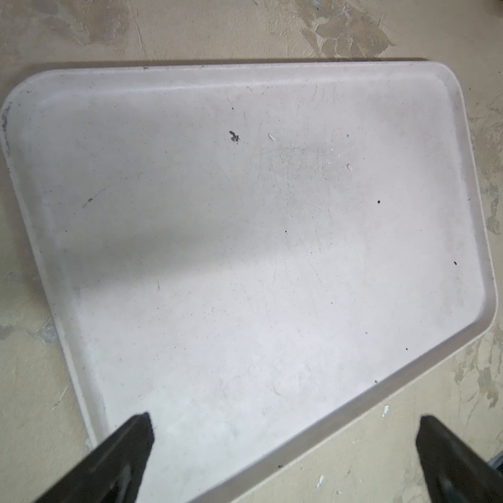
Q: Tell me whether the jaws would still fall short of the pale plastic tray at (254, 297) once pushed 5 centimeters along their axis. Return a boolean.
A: True
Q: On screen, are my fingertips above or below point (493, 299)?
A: In the image, the fingertips are below point (493, 299).
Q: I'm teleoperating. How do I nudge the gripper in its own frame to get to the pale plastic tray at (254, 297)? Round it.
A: It's 2 centimeters to the left, 4 centimeters down and 11 centimeters forward.
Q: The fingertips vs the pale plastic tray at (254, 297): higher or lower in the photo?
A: The fingertips are lower in the photo.
